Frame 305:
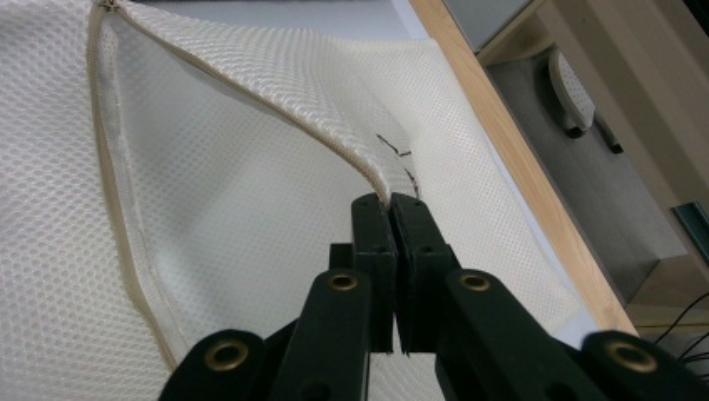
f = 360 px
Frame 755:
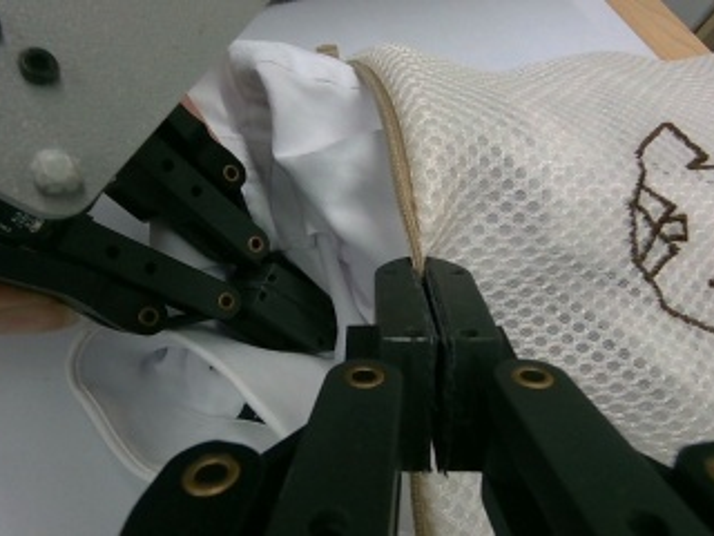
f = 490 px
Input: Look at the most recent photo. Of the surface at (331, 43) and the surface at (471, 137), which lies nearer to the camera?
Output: Of the surface at (331, 43) and the surface at (471, 137), the camera is closer to the surface at (471, 137).
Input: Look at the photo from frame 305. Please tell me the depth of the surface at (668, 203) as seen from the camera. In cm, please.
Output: Measured from the camera, the surface at (668, 203) is 108.9 cm away.
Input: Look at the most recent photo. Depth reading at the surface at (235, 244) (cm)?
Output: The distance between the lens and the surface at (235, 244) is 14.2 cm.
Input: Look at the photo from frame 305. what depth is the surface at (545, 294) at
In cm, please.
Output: The range from the camera to the surface at (545, 294) is 29.7 cm.
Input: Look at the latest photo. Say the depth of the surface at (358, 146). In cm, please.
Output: Along the camera's viewing axis, the surface at (358, 146) is 13.5 cm out.
